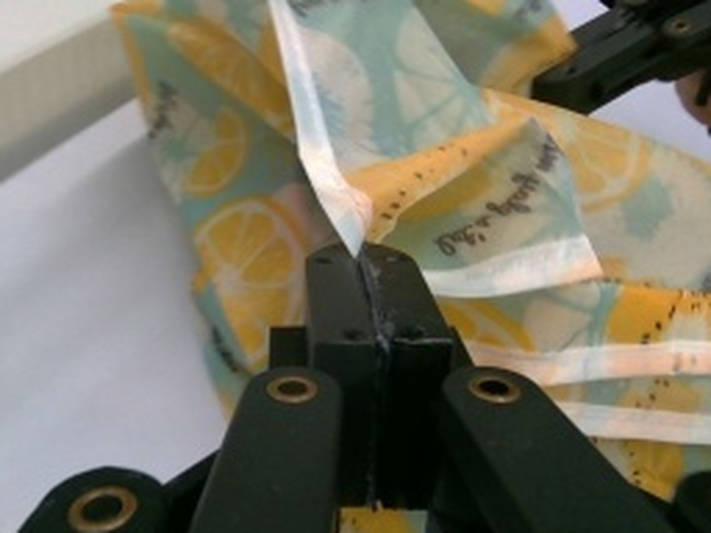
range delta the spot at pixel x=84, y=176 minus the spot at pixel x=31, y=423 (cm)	5
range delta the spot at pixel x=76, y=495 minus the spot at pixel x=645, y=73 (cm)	-16
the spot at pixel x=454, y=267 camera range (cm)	14
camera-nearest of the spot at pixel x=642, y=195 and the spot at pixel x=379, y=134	spot at pixel x=379, y=134
